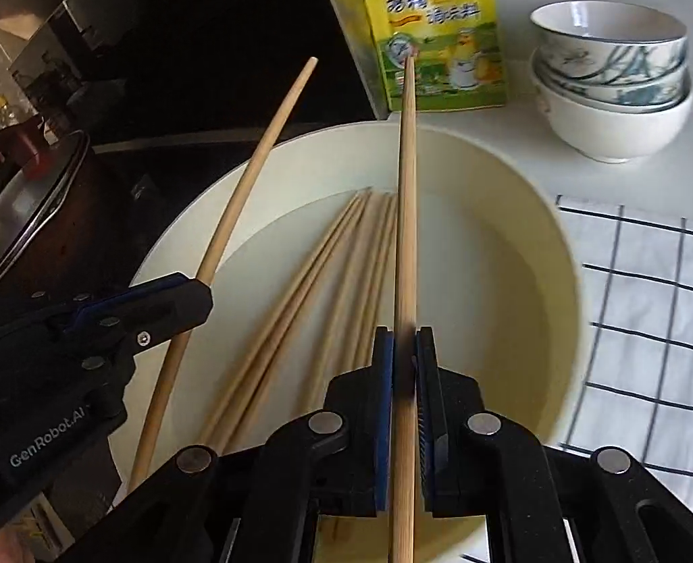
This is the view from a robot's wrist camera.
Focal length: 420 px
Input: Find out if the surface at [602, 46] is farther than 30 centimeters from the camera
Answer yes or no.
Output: no
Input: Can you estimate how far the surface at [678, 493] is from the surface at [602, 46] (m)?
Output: My estimate is 0.261 meters.
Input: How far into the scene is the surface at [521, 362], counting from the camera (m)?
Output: It's about 0.207 meters away.
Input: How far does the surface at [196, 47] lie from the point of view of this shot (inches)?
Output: It's about 15.6 inches away.
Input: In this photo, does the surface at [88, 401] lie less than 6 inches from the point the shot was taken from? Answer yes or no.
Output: yes
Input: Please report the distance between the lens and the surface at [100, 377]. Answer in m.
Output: I'd say 0.096 meters.
